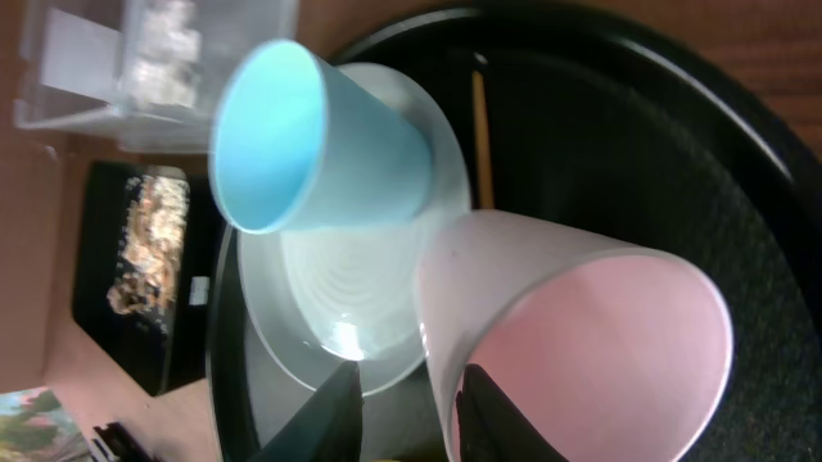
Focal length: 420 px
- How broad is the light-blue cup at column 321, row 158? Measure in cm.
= 6.5
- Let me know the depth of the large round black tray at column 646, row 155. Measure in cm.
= 16.3
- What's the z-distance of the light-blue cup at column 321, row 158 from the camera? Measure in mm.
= 145
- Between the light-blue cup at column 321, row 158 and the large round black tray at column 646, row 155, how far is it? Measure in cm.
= 12.5
